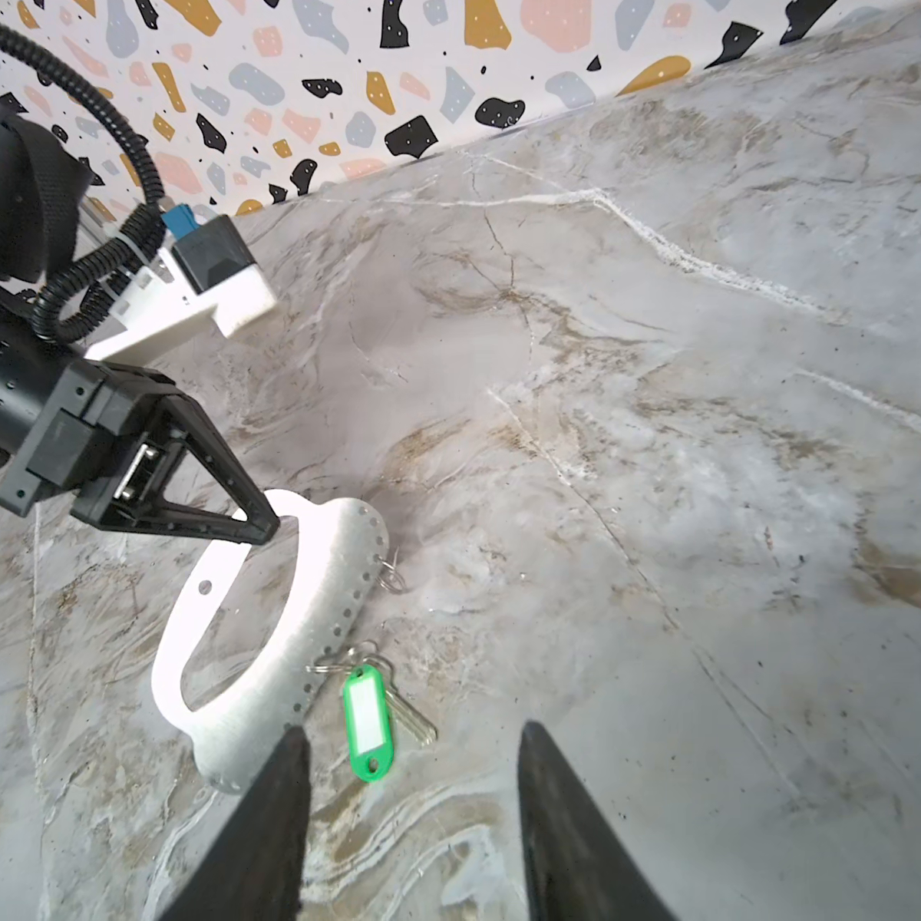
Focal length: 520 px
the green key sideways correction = 2 centimetres left
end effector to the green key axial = 10 centimetres
